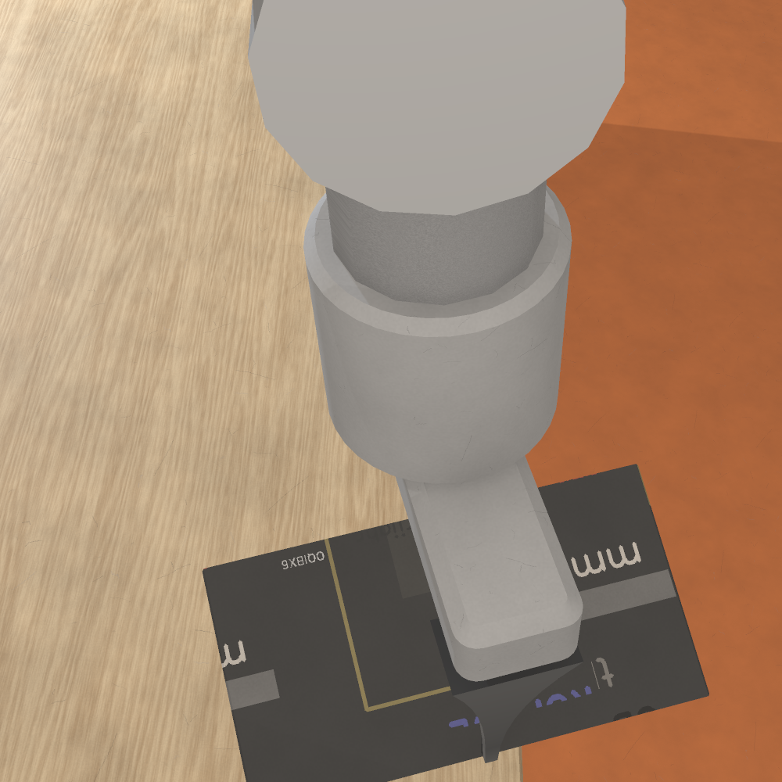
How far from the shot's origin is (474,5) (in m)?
0.20

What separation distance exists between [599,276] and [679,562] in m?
0.51

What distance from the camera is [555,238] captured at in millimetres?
284

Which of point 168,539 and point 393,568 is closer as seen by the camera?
point 393,568

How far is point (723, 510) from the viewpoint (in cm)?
153.9

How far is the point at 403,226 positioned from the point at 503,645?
0.11m

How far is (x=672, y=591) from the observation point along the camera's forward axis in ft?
1.46

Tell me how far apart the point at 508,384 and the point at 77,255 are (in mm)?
582

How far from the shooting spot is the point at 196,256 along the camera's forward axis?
826 millimetres

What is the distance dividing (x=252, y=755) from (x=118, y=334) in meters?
0.40

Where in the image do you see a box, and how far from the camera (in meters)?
(374, 660), 0.433 meters

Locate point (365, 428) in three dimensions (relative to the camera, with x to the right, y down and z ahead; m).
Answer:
(-0.007, 0.010, 0.310)

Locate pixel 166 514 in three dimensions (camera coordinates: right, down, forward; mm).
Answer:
(-127, 70, 682)

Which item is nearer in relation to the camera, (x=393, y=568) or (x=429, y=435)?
(x=429, y=435)

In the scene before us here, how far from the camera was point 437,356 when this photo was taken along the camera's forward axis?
0.908 ft

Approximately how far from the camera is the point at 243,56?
99.2 centimetres

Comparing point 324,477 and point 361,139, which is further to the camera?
point 324,477

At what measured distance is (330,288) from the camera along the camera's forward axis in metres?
0.28
